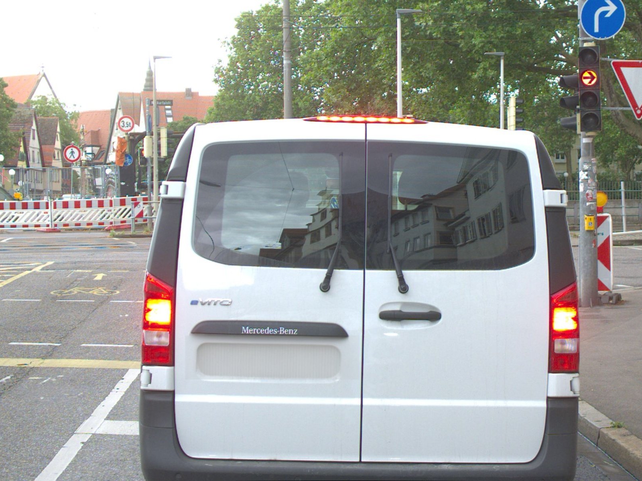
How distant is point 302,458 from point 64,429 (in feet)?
15.4

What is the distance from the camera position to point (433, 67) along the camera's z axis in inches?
1984

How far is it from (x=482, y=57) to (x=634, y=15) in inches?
195

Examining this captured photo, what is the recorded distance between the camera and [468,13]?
41.6 m

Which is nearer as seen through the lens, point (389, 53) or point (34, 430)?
point (34, 430)

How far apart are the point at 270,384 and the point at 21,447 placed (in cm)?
412

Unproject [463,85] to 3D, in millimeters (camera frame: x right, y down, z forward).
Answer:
(5030, -5446, 48396)

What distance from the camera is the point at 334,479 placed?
5174mm

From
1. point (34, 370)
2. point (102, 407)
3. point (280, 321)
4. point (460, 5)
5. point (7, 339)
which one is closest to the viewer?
point (280, 321)

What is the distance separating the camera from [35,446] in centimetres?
887

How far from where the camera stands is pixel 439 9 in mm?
43036

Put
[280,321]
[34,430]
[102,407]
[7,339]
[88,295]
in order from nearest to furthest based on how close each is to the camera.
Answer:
[280,321]
[34,430]
[102,407]
[7,339]
[88,295]

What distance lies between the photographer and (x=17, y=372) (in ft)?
40.4

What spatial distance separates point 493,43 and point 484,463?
37.5 metres

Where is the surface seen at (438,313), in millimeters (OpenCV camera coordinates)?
(445, 274, 5193)

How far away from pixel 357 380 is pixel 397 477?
39cm

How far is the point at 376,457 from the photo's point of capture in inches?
203

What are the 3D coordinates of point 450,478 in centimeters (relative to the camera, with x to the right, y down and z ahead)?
(49, 89, 518)

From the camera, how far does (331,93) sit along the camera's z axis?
1901 inches

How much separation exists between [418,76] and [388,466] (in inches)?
1780

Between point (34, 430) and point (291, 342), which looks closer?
point (291, 342)

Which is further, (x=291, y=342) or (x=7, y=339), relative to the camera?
(x=7, y=339)

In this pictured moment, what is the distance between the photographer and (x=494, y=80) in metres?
49.4
